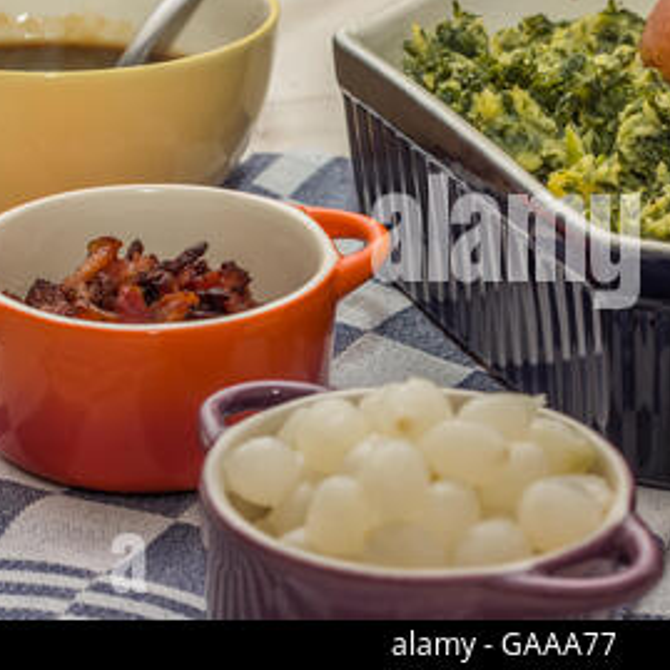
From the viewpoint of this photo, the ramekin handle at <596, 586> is 62.7 centimeters away.
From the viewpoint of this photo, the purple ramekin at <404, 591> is 62.7 centimeters away.
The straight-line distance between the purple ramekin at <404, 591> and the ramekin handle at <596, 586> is 4.8 centimeters.
